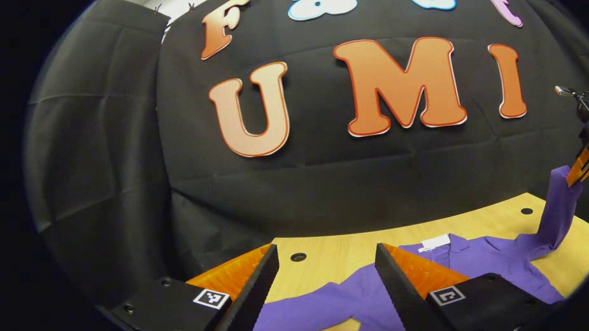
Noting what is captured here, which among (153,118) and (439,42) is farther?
(153,118)

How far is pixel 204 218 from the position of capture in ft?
2.836

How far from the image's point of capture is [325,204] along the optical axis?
2.250 feet

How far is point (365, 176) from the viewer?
60.9 cm

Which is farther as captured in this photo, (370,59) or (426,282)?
(370,59)

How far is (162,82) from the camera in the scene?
77.1 centimetres

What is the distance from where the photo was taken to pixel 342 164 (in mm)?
619

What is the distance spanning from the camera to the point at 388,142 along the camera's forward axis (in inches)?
21.74

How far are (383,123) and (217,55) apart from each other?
678 millimetres

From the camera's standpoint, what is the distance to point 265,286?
0.113 m

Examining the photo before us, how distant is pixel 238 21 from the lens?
585mm

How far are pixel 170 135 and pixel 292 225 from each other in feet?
2.308

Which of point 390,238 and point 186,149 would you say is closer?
point 390,238

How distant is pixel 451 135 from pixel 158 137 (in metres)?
1.161

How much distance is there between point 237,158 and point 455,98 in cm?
76.8

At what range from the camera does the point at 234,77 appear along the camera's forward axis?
2.138 feet

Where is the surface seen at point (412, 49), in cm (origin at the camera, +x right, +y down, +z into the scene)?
(33.6, -39.6, 43.5)

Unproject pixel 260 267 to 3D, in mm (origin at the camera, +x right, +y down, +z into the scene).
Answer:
(-24, 74, 116)

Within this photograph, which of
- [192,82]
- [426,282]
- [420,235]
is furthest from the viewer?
[192,82]

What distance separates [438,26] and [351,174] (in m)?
0.646

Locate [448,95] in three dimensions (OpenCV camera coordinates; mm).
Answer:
(445, -236, 440)

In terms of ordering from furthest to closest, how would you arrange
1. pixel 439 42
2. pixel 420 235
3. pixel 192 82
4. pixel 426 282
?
1. pixel 192 82
2. pixel 420 235
3. pixel 439 42
4. pixel 426 282

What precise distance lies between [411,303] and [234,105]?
743 millimetres
